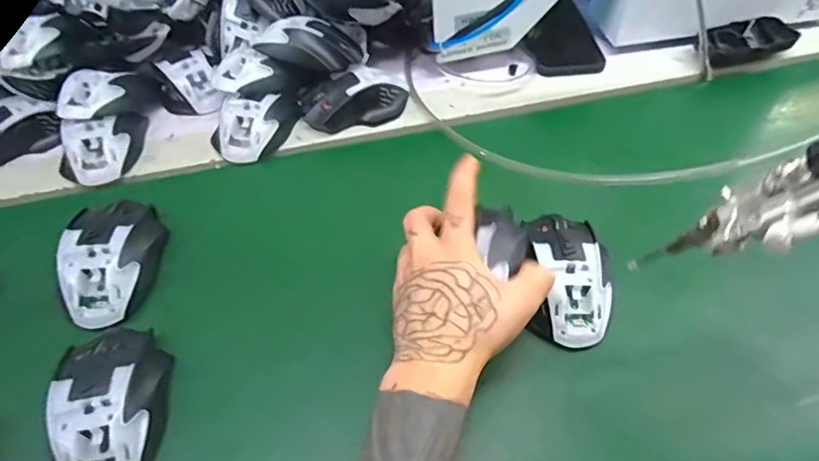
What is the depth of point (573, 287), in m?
0.390
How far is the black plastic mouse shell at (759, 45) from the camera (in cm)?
59.6
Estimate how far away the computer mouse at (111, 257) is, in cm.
42.4
